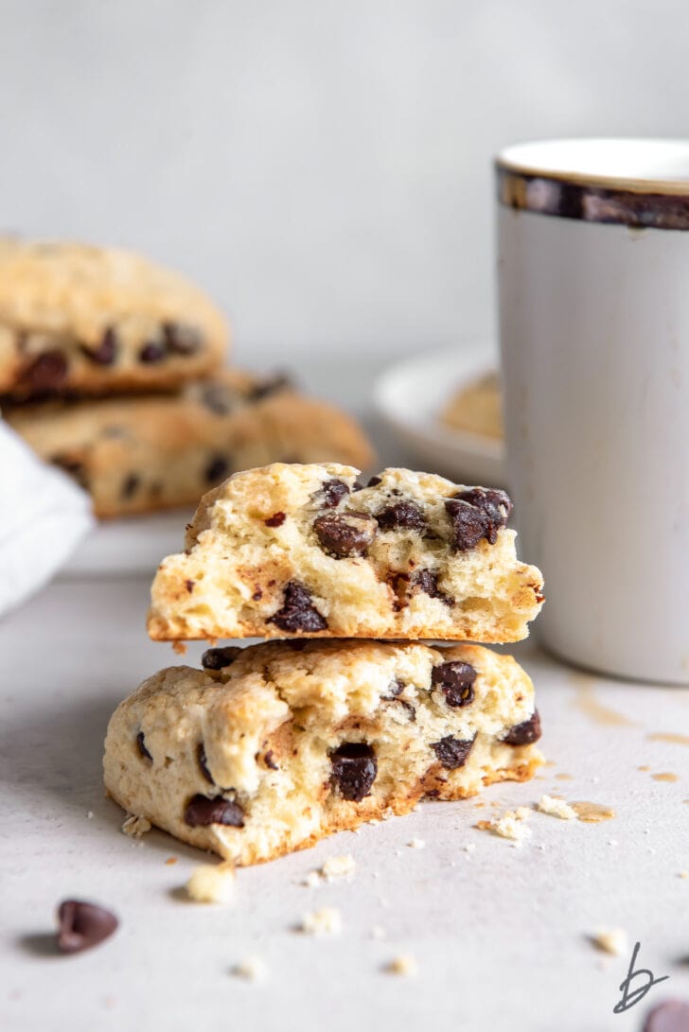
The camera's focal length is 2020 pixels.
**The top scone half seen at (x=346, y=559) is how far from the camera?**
0.329 metres

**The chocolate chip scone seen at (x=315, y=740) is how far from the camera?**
0.331 metres

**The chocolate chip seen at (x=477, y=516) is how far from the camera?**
0.332 metres

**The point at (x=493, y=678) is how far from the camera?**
0.339 metres

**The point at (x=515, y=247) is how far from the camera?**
0.381 metres

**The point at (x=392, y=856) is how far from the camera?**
0.324 metres

